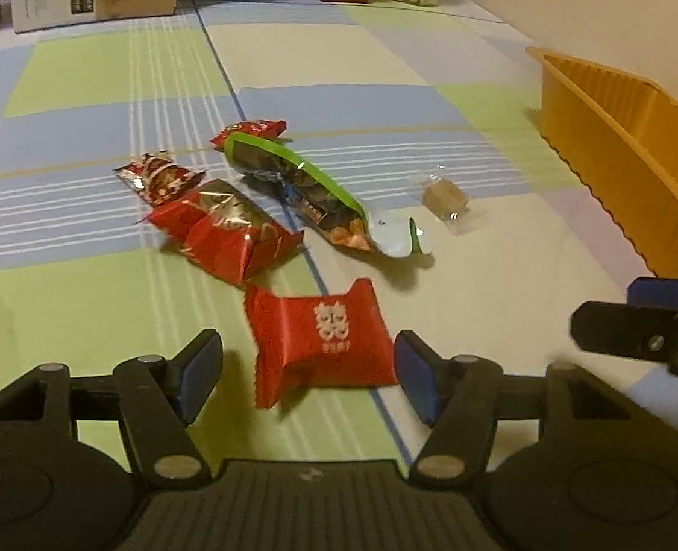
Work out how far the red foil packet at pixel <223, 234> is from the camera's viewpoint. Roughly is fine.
Approximately 18 cm

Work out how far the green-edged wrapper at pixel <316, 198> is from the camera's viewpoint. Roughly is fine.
Approximately 21 cm

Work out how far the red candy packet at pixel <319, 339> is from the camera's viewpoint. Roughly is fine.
Approximately 16 cm

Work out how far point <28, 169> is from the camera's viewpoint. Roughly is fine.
Approximately 21 cm

